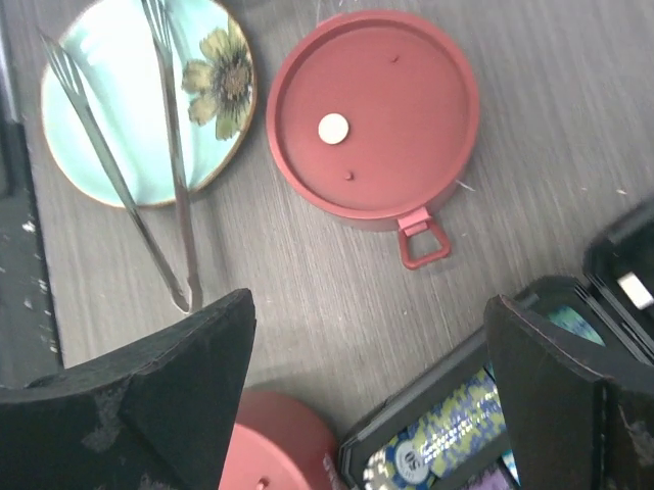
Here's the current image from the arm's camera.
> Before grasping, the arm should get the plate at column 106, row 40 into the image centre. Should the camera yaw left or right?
left
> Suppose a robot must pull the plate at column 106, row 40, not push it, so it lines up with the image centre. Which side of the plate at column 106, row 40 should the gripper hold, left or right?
right
